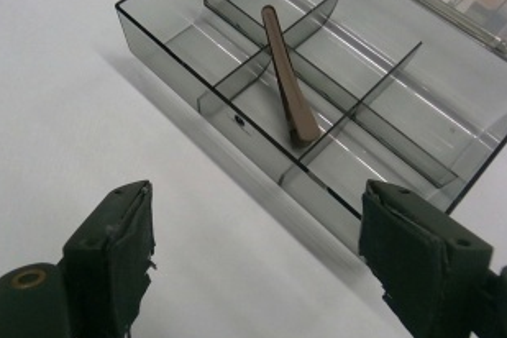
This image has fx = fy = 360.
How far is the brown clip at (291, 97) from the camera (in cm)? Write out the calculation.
True span ≈ 7.6 cm
Edge pixels: (263, 22), (310, 145)
Apparent span = √((310 − 263)² + (145 − 22)²) = 132 px
Distance = focal length × true span / apparent span = 360 × 7.6 / 132 = 20.7 cm
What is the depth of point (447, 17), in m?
0.19
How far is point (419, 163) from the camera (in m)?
0.18
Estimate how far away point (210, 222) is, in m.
0.18
